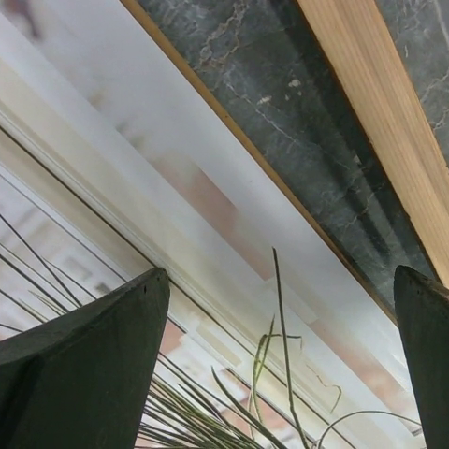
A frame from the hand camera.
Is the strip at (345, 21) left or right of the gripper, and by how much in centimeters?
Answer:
Probably 2.0 centimetres to the right.
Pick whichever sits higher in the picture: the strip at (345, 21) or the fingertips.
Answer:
The strip at (345, 21) is higher in the picture.
